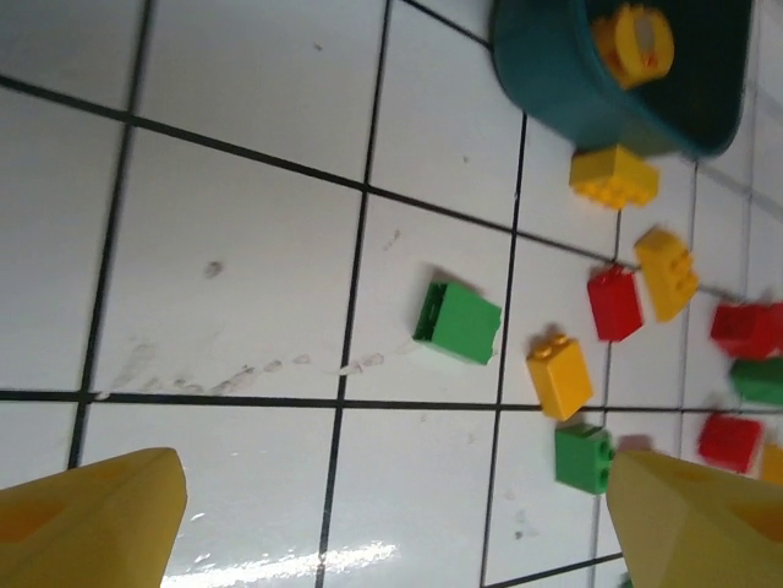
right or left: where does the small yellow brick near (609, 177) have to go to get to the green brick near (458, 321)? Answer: left
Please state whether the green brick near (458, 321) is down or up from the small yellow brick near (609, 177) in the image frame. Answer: down
